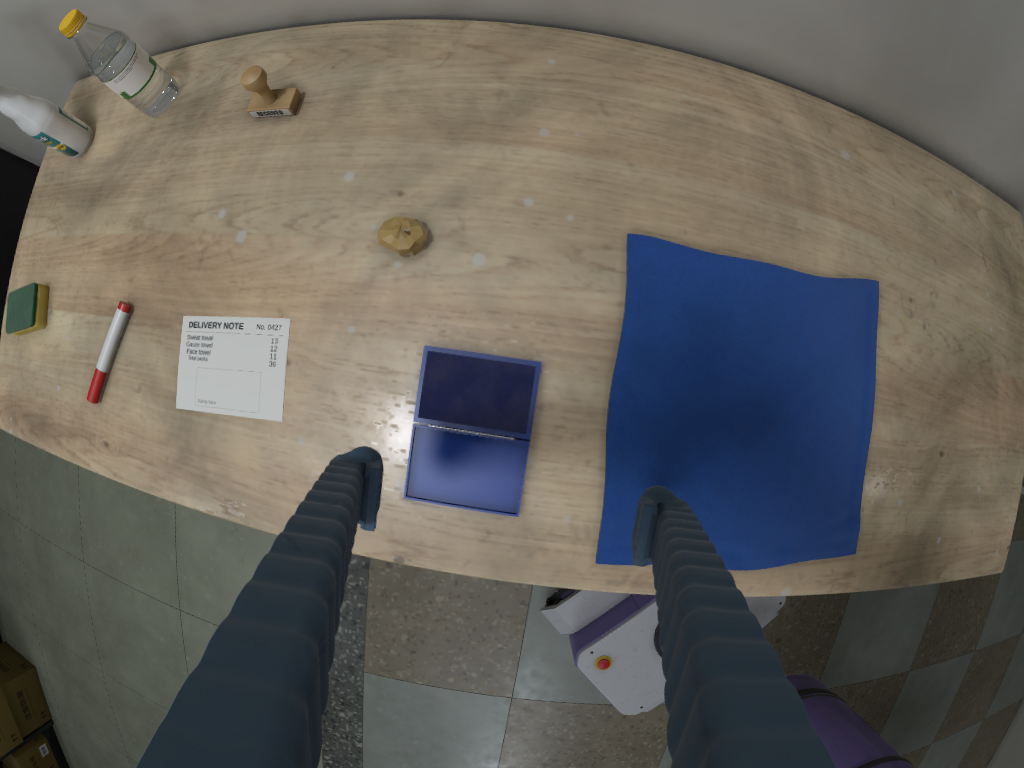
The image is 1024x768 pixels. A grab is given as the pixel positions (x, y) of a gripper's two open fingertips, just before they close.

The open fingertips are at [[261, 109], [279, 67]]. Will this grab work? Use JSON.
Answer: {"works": true}

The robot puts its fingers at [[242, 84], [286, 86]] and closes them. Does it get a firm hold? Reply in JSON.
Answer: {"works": true}

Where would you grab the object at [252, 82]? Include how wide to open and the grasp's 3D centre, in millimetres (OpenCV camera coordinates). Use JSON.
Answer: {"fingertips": [[238, 97], [286, 75]], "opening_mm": 63, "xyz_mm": [-277, -330, 400]}

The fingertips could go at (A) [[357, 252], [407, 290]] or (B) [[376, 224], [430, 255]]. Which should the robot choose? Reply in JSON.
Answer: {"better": "B", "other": "misses"}

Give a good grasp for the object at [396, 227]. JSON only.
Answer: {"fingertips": [[399, 267], [408, 213]]}

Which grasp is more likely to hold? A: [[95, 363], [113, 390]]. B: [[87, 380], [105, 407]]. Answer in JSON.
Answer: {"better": "A", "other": "off_balance"}

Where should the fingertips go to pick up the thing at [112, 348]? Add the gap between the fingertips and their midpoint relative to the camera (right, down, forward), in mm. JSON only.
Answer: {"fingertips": [[101, 340], [124, 364]], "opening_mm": 59, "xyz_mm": [-497, -40, 440]}

